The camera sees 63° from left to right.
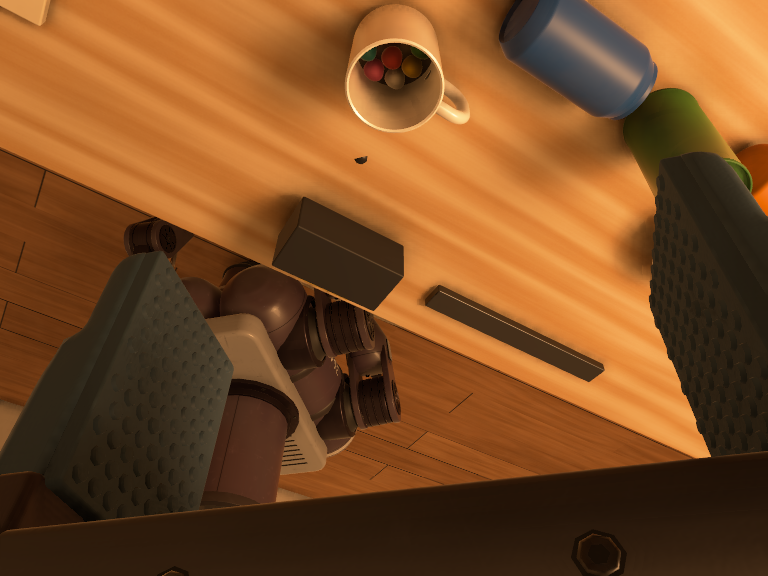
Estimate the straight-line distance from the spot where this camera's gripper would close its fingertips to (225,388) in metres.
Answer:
0.051

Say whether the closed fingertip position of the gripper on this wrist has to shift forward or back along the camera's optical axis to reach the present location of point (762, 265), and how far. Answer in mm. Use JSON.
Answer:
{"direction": "back", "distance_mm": 45}

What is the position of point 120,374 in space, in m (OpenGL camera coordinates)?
(-0.045, -0.015, -0.107)

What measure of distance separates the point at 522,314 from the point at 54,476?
2.299 feet

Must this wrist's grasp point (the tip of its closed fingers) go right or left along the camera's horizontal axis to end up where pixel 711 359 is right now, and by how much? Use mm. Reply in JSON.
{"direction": "right", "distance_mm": 45}

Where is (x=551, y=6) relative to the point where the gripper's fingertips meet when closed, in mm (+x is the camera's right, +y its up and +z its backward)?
(116, 204, -329)

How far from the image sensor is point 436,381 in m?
2.018

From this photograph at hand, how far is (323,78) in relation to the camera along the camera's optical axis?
56.0cm

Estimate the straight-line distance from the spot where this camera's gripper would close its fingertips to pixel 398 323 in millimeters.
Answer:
643

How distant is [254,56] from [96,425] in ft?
1.662

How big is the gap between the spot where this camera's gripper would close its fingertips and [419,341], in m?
1.769

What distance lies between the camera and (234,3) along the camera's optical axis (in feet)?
1.699

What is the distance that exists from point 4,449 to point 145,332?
0.095 feet

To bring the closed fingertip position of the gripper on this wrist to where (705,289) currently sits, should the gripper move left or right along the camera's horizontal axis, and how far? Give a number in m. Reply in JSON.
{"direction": "right", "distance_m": 0.043}

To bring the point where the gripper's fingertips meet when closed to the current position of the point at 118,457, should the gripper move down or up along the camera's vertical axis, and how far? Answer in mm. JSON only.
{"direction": "down", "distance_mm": 30}

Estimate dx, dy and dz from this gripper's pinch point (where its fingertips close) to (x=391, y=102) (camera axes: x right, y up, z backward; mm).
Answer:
(0, 156, -405)

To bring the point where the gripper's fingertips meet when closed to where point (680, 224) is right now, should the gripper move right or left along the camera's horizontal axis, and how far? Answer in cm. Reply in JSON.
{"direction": "right", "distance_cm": 4.3}

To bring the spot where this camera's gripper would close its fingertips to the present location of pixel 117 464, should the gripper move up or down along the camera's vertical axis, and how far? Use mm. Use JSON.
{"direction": "down", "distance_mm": 30}

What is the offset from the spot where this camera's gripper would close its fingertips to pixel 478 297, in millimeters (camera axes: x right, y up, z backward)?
(105, -13, -608)

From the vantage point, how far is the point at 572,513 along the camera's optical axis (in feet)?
0.201
